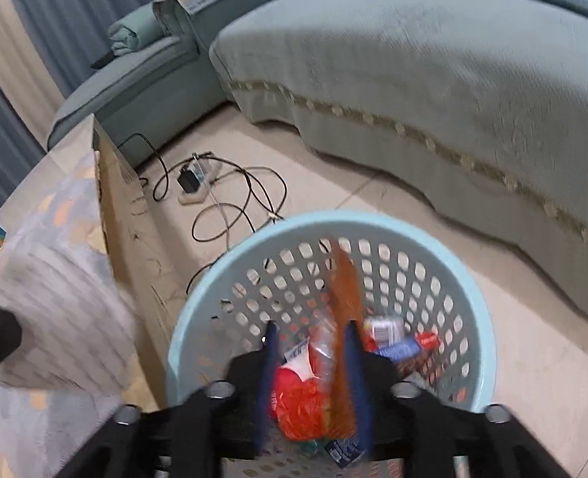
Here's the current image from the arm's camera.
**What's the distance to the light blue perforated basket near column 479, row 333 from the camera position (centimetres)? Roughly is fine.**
18cm

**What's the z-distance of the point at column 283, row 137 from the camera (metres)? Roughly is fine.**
1.00m

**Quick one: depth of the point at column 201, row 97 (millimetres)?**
1175mm

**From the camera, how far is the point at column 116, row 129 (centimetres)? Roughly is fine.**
101cm

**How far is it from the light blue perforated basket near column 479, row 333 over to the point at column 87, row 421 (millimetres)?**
290mm

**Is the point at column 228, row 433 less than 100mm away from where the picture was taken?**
Yep

